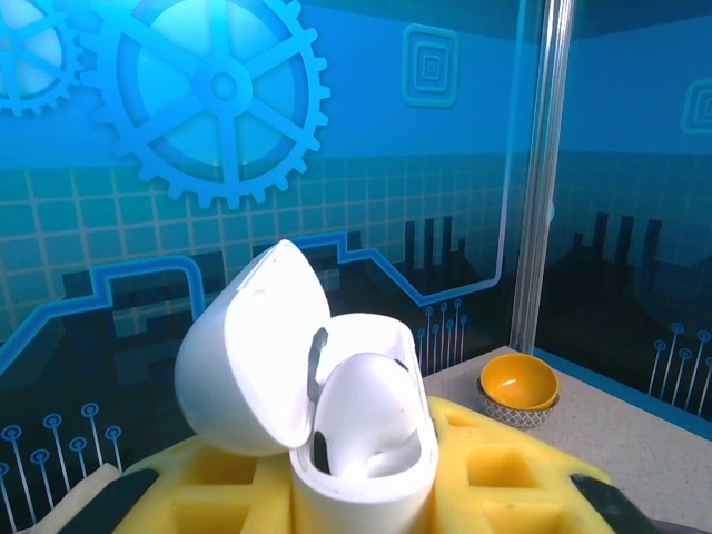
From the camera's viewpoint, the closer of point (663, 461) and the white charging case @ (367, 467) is the white charging case @ (367, 467).
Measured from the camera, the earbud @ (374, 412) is 58 mm away.
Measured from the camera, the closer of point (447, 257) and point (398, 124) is point (398, 124).
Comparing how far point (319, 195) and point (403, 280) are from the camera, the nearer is point (319, 195).
